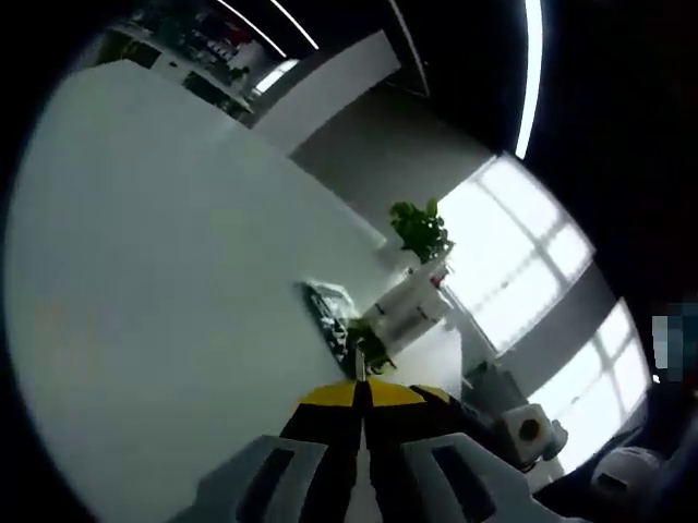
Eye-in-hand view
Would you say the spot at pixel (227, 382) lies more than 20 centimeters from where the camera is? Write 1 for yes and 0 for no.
0
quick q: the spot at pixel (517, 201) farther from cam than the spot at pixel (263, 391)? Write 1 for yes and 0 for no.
1
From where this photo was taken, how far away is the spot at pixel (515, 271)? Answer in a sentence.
Its depth is about 209.2 centimeters.
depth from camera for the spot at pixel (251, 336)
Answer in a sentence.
I'd say 16.7 centimeters.
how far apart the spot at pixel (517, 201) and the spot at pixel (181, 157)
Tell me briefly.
289.3 centimeters
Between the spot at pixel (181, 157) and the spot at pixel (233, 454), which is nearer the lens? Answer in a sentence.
That's the spot at pixel (233, 454).
